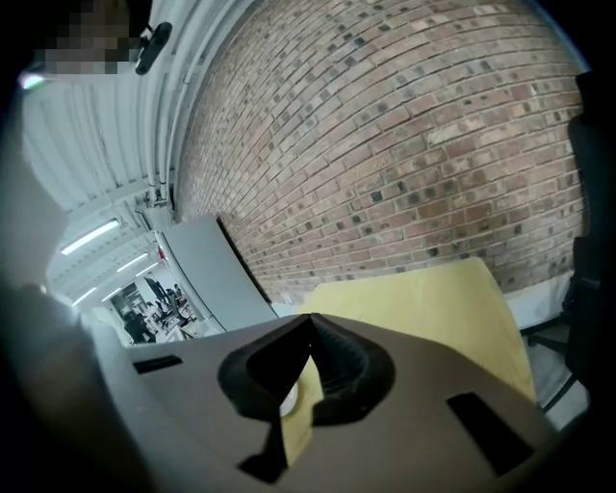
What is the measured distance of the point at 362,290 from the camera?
45.3 cm

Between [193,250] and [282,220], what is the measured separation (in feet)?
2.88

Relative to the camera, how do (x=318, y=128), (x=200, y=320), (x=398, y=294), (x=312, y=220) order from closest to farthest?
(x=398, y=294) → (x=318, y=128) → (x=312, y=220) → (x=200, y=320)

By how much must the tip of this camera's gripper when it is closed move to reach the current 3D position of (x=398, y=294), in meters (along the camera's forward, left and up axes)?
(0.241, -0.251, -0.092)

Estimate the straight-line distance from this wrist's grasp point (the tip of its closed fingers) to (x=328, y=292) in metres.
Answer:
0.47

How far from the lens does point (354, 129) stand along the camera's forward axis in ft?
1.49

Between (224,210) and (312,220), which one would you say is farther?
(224,210)

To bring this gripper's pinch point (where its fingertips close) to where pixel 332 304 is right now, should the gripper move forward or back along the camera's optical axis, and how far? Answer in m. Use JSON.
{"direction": "forward", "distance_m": 0.356}

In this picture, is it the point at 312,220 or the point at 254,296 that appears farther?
the point at 254,296

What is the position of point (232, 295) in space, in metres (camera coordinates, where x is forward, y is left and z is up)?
(1.213, 0.717, -0.502)

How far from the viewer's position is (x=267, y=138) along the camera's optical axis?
0.66 meters

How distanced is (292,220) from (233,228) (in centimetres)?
74.7

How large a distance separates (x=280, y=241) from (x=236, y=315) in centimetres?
87.3

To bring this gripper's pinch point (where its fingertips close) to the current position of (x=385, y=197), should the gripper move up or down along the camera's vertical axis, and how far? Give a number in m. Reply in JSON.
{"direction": "up", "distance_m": 0.222}

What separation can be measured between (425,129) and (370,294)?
577 millimetres

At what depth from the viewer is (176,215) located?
2.55m

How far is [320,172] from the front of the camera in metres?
0.61

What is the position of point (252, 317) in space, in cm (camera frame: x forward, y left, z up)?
(129.7, 56.7, -75.9)

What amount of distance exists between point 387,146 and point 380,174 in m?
0.10

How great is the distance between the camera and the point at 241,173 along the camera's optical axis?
0.88 m

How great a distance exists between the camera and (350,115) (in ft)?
1.42

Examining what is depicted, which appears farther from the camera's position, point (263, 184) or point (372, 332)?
point (263, 184)

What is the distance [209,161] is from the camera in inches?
40.75

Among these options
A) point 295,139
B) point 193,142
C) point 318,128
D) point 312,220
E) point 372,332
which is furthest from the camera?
point 193,142

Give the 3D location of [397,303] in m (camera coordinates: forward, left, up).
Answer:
(0.320, -0.226, -0.160)

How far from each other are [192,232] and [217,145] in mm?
758

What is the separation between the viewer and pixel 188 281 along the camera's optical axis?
96.3 cm
